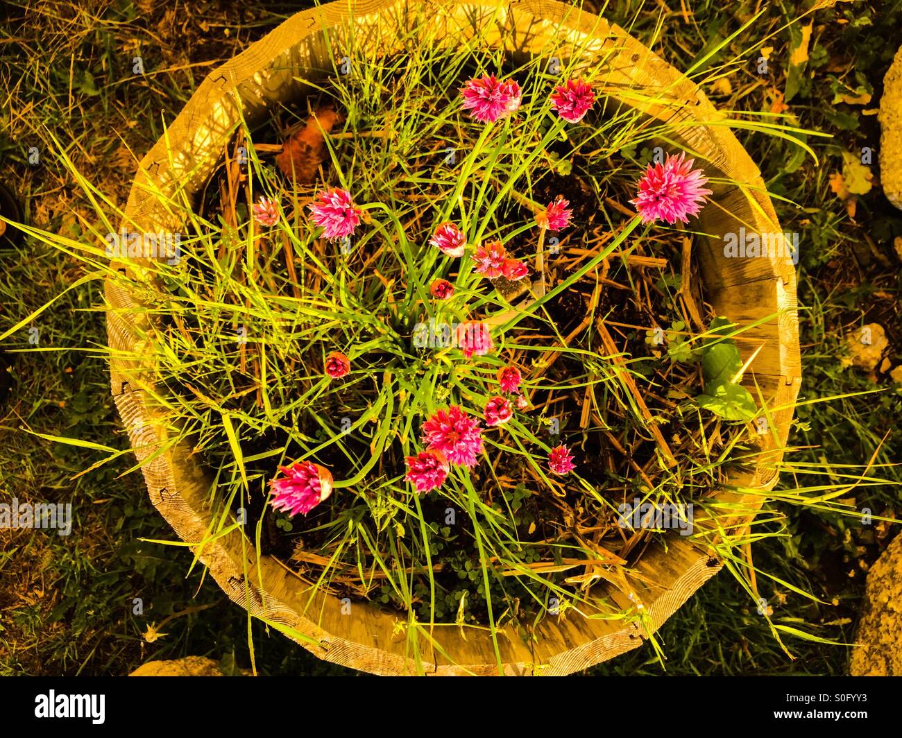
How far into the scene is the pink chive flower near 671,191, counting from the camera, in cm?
Approximately 40.0 centimeters
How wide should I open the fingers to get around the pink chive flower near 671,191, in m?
Approximately 0.035 meters
